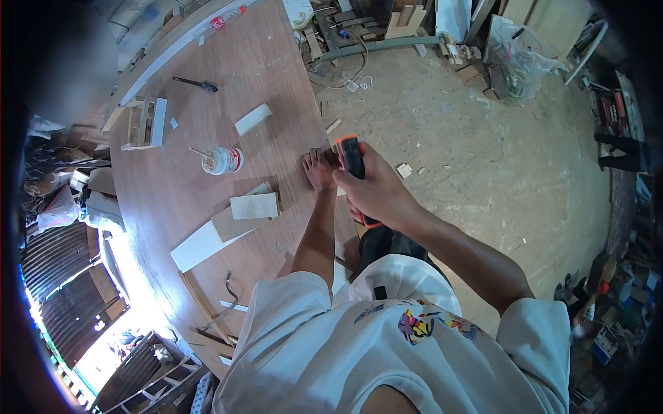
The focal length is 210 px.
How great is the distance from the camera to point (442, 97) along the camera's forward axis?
116.7 centimetres

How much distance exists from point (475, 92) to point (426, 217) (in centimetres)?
155.7

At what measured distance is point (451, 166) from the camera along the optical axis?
1.300m

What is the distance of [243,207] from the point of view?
581 mm

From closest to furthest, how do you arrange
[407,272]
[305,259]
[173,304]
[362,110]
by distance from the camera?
[305,259]
[407,272]
[173,304]
[362,110]

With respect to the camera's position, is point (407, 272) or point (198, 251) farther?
point (198, 251)

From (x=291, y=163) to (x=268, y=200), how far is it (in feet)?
0.418

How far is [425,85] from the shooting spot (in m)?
1.147

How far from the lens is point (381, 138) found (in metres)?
1.267

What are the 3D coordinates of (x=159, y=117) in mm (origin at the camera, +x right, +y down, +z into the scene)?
(-776, -411, 567)

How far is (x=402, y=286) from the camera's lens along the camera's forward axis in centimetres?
45.6

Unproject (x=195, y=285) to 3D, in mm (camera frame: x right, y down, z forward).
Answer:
(-656, 315, 736)

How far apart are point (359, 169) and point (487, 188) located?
1.484m

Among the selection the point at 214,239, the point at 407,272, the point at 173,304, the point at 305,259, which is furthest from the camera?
the point at 173,304

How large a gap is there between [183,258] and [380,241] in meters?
0.784

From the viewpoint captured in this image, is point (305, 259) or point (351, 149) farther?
point (305, 259)

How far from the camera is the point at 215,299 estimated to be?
74.7 cm

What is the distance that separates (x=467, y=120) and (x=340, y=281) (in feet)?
4.442

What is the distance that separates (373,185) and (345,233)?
0.419 meters

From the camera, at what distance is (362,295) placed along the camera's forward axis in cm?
47.4

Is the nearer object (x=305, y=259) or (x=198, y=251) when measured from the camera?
(x=305, y=259)

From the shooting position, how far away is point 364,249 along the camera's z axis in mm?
548

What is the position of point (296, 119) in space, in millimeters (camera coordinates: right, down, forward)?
(-135, -275, 563)
